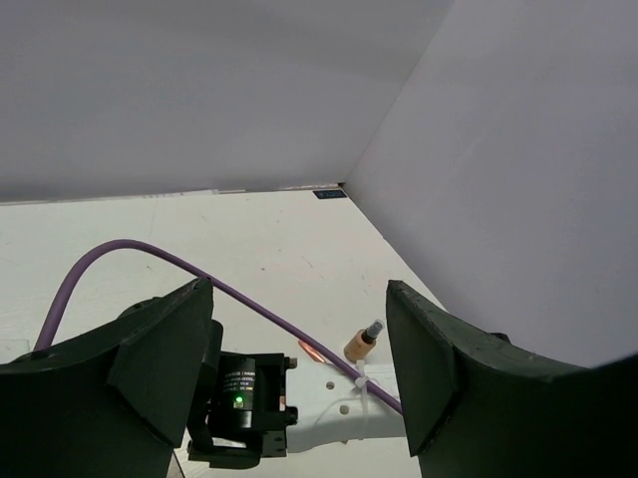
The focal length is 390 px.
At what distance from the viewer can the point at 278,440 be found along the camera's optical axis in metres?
0.30

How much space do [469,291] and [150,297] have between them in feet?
2.28

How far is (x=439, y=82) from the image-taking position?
0.90m

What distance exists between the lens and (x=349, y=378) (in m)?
0.32

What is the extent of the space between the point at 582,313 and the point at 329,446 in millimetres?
557

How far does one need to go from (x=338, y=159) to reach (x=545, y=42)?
51.7cm

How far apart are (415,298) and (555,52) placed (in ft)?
2.71

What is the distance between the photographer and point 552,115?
29.15 inches

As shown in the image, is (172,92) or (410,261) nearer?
(172,92)

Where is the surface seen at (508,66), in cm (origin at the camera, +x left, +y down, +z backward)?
(-40.1, -35.9, -78.6)

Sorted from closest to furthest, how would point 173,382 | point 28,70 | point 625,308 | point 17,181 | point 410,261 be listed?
1. point 173,382
2. point 28,70
3. point 17,181
4. point 625,308
5. point 410,261

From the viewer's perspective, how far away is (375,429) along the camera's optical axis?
1.030 feet

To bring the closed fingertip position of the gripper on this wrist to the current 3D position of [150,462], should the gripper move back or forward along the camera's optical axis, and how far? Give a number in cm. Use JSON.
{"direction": "back", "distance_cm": 5.5}

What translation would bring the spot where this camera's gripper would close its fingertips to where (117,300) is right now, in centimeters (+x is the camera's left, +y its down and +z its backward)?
(28.5, 6.9, -43.3)

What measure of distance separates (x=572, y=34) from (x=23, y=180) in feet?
3.24

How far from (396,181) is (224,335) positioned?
62.8 centimetres

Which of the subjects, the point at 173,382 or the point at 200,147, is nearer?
the point at 173,382

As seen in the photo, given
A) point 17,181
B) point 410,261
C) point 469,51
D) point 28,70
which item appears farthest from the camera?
point 410,261

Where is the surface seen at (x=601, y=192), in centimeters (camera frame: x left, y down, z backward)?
(-52.5, -9.1, -70.0)

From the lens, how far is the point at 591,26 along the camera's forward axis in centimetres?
67.8

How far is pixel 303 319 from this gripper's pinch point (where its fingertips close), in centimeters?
57.0

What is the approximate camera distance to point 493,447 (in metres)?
0.06

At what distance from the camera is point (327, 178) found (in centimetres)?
109.6

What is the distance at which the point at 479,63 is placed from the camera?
0.83 m

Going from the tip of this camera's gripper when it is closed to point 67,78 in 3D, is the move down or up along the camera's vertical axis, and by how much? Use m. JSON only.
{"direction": "up", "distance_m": 0.256}

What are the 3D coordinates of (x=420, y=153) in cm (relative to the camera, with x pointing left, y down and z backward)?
(-26.8, -22.0, -96.4)

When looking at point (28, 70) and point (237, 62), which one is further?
point (237, 62)
